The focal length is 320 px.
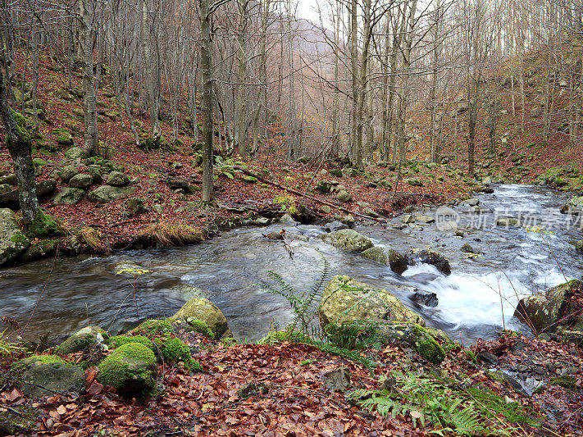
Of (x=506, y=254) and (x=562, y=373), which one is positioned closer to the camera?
(x=562, y=373)

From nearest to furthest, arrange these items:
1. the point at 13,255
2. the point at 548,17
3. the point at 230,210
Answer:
the point at 13,255 < the point at 230,210 < the point at 548,17

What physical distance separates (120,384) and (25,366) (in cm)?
90

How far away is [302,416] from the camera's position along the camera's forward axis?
105 inches

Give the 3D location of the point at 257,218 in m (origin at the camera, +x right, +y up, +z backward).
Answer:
(-1.24, 0.00, -11.81)

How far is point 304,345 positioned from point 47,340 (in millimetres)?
3643

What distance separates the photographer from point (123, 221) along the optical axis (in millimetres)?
9677

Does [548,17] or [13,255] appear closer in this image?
[13,255]

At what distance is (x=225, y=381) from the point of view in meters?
3.29

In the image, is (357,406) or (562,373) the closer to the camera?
(357,406)

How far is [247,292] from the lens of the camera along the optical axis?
679 cm

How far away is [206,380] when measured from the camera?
130 inches

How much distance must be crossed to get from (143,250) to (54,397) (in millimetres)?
6826

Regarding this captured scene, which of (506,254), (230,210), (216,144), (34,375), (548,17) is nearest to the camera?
(34,375)

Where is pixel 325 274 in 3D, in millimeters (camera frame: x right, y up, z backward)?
(435, -723, -4187)

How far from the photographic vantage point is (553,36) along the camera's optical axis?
2888cm

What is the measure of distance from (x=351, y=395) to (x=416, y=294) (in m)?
4.32

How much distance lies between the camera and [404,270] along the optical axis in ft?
26.9

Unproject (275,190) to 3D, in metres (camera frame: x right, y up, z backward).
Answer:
(-0.73, 1.23, -14.19)

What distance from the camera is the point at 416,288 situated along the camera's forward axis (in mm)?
7089

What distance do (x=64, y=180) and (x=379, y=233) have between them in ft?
35.6

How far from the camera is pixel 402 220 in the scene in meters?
13.1

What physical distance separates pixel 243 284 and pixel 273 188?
7.67 m
